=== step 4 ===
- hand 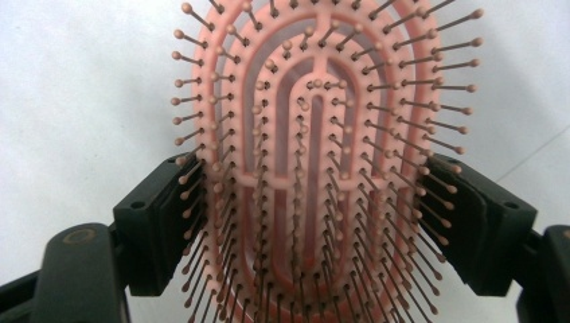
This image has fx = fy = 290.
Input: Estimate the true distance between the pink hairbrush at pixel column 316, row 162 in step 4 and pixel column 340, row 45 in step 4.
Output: About 3.0 cm, straight-line.
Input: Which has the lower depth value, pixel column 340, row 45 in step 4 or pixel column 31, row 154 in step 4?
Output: pixel column 340, row 45 in step 4
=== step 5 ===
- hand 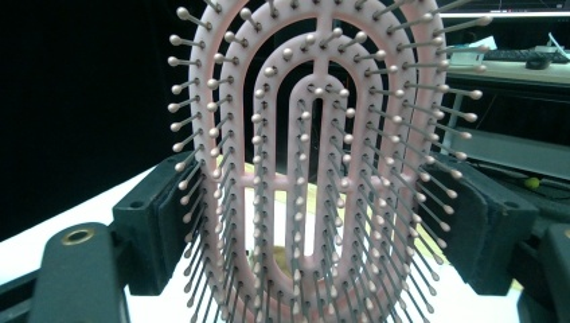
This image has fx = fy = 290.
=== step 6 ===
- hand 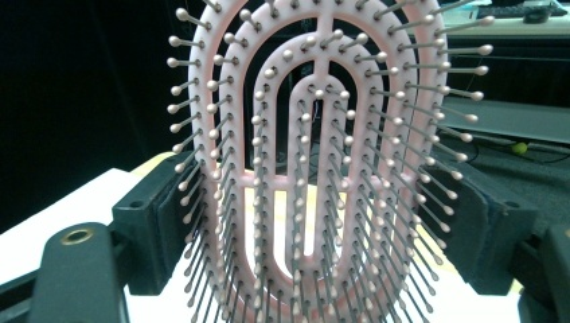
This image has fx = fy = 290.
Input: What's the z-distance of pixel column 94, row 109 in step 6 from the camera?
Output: Roughly 106.4 cm.
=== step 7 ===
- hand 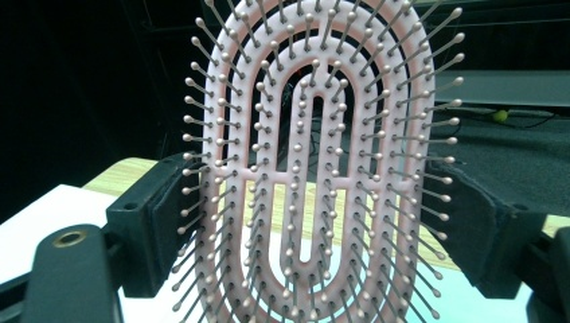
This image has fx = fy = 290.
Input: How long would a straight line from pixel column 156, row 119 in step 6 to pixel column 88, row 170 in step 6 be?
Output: Estimated: 36.7 cm.
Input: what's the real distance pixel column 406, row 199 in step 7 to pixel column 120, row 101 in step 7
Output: It's about 134.5 cm.
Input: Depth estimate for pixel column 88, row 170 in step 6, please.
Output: About 106.8 cm.
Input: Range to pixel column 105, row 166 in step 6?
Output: About 113.8 cm from the camera.
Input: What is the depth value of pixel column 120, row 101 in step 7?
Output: Approximately 120.1 cm.
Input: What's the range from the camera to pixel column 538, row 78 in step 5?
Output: It's 85.6 cm away.
